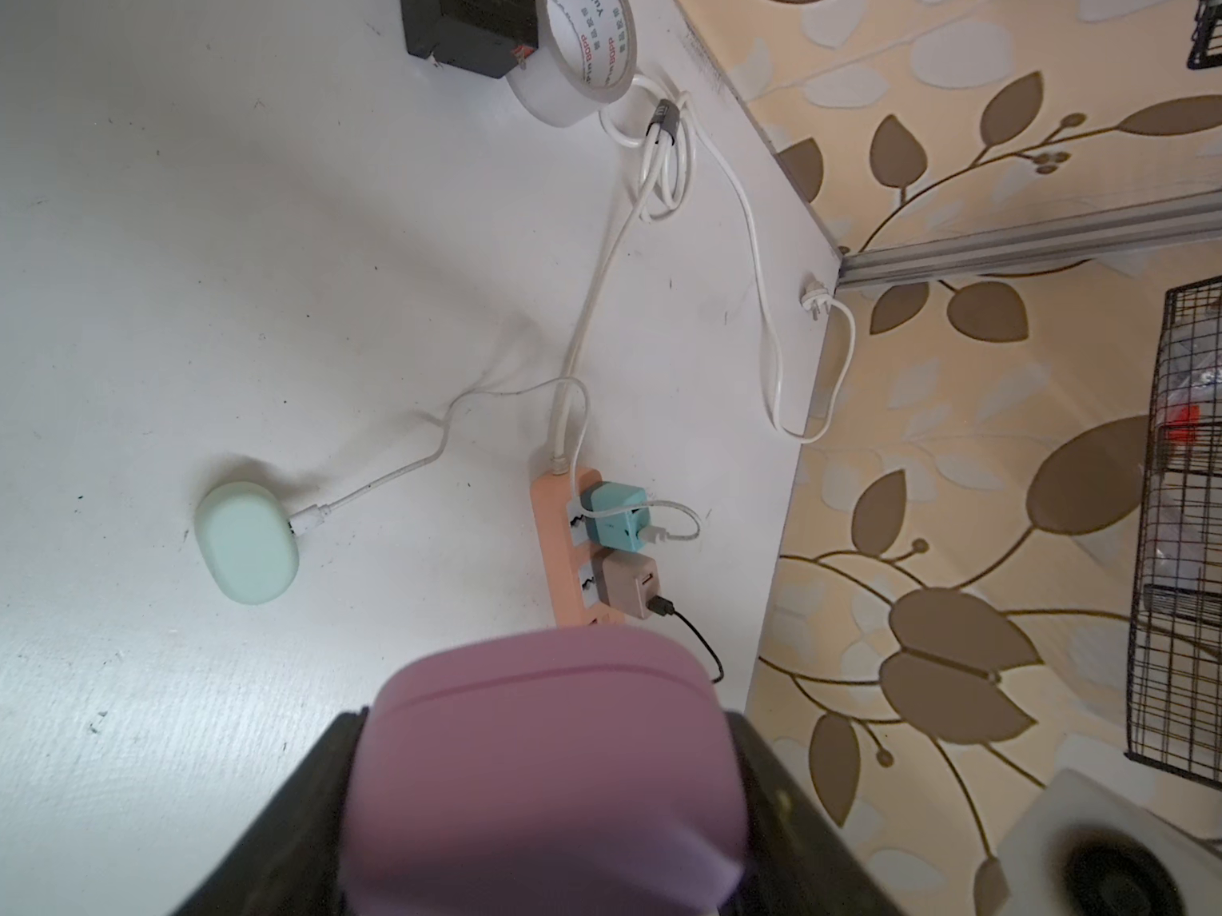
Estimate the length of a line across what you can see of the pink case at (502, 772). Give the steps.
Actual span: about 5.4 cm
Endpoints: (352, 772), (738, 772)
Span in pixels = 738 - 352 = 386 px
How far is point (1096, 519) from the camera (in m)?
0.54
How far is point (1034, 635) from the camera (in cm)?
54.9
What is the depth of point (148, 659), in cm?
26.2
